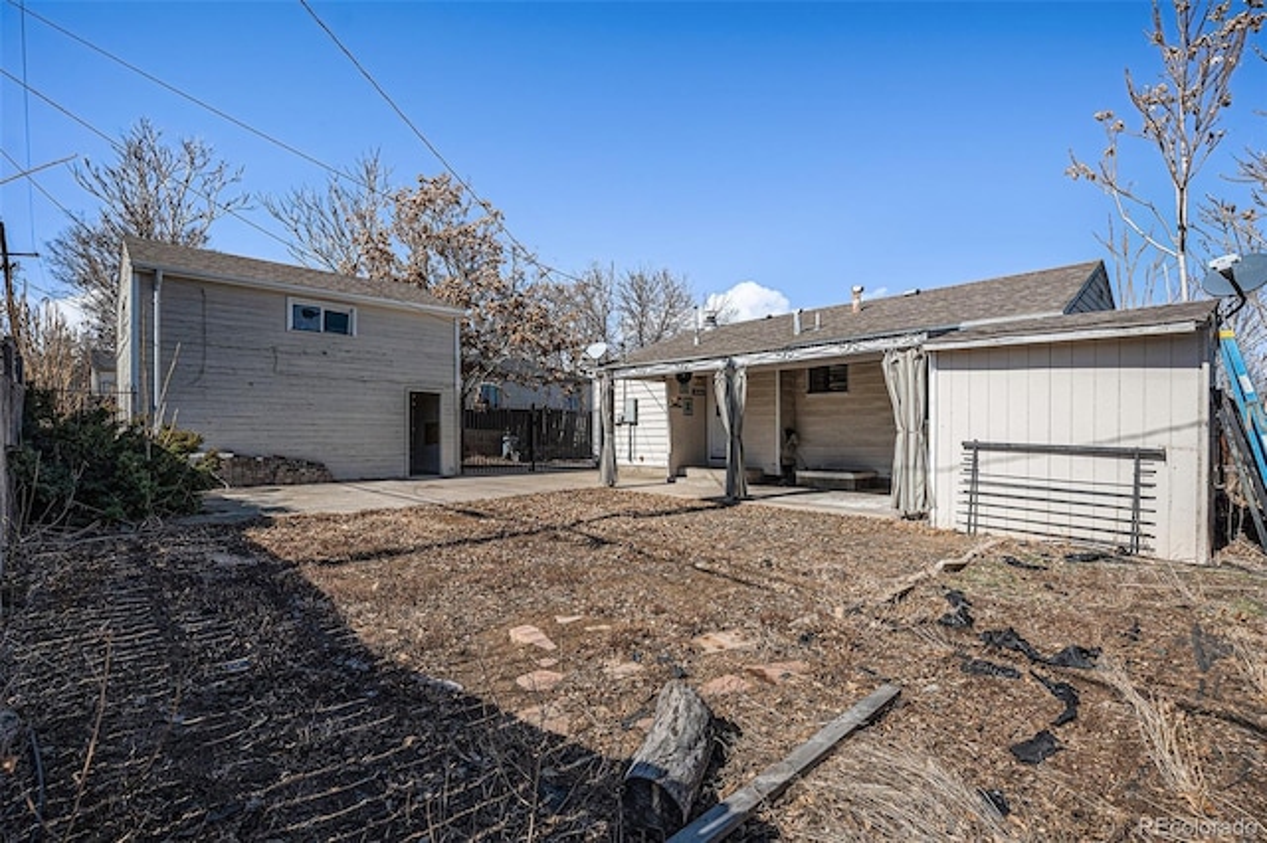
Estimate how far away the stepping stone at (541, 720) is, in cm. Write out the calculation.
Edge pixels: (517, 712), (570, 726)
Real size ≈ 24.8 cm
Apparent size = √((570 - 517)² + (726 - 712)²) = 55 px
Focal length ≈ 580 px
Distance = focal length × real size / apparent size = 580 × 24.8 / 55 = 261.5 cm
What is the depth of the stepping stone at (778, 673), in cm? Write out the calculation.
Edge pixels: (747, 672), (809, 666)
Real size ≈ 33.4 cm
Apparent size = √((809 - 747)² + (672 - 666)²) = 62 px
Distance = focal length × real size / apparent size = 580 × 33.4 / 62 = 312.5 cm
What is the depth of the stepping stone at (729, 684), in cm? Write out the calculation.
Edge pixels: (699, 690), (749, 681)
Real size ≈ 26.0 cm
Apparent size = √((749 - 699)² + (690 - 681)²) = 51 px
Distance = focal length × real size / apparent size = 580 × 26.0 / 51 = 295.7 cm
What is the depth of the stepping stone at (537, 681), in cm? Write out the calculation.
Edge pixels: (516, 682), (563, 677)
Real size ≈ 24.8 cm
Apparent size = √((563 - 516)² + (682 - 677)²) = 47 px
Distance = focal length × real size / apparent size = 580 × 24.8 / 47 = 306.0 cm
